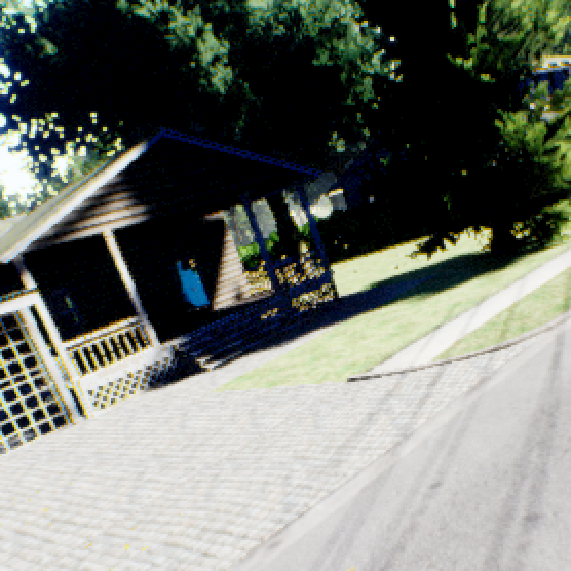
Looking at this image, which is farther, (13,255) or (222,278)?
(222,278)

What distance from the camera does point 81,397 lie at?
18.3 meters

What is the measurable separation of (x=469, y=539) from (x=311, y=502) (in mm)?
2407

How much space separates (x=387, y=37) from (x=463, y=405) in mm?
16629

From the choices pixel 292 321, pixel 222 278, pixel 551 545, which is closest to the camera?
pixel 551 545

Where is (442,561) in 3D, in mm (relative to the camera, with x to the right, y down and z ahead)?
(1299, 2299, 5055)

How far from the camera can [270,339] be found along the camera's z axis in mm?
21128

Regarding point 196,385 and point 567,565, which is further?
point 196,385

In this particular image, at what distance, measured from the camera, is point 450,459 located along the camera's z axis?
23.0 feet

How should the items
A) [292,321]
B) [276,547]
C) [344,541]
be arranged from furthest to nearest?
[292,321]
[276,547]
[344,541]

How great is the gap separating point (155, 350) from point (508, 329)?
1125cm

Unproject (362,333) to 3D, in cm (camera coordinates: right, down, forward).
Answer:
(199, 128, 1662)

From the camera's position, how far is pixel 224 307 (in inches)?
1066

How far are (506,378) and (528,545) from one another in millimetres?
4446

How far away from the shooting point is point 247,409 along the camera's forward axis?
1297cm

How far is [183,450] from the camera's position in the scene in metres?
11.6

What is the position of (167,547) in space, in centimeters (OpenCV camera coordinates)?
(-134, 301, 740)

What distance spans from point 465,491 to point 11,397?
19.0 m

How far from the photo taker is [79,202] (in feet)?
61.2

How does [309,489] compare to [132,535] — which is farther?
[132,535]

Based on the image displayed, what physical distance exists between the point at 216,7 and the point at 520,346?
2920 cm

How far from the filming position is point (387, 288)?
23514 millimetres

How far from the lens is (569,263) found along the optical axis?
15.5 meters
